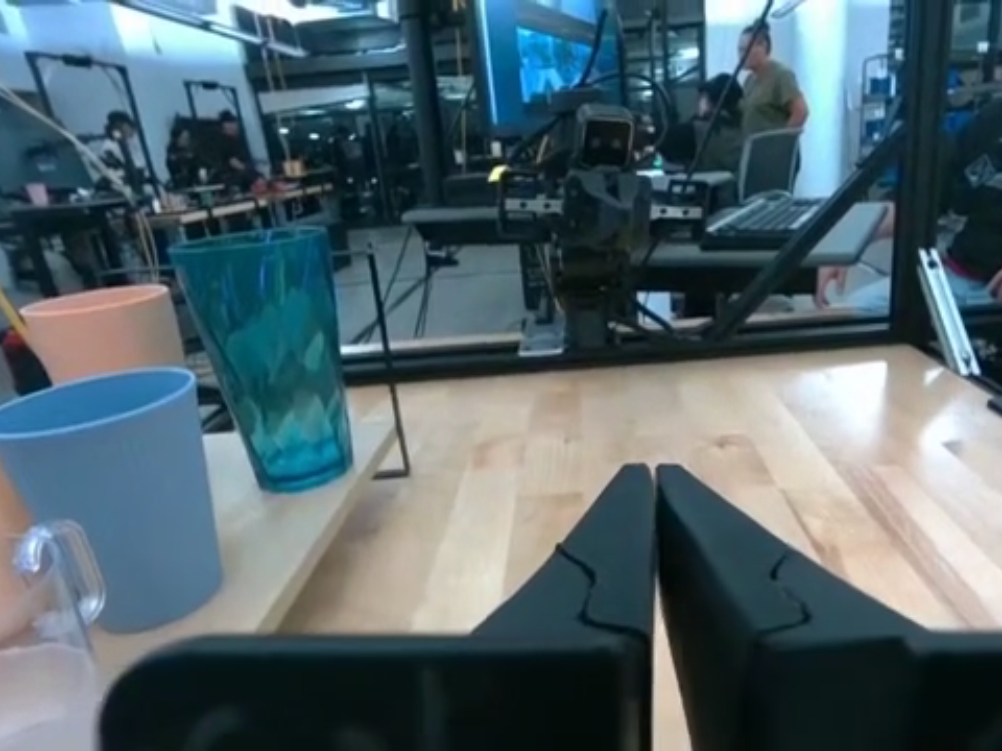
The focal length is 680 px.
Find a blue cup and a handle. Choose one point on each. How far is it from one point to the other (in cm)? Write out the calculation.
Blue cup: pixel (92, 441), depth ≈ 26.6 cm
Handle: pixel (59, 535), depth ≈ 24.4 cm
Gap in the image plane ≈ 3.3 cm
Depth gap = 26.6 − 24.4 = 2.2 cm
Total distance = √(gap in the image plane² + depth gap²) = √(3.3² + 2.2²) = 4.0 cm
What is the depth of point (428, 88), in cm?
116.7
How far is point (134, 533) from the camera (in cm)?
28.9
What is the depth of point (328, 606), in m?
0.392
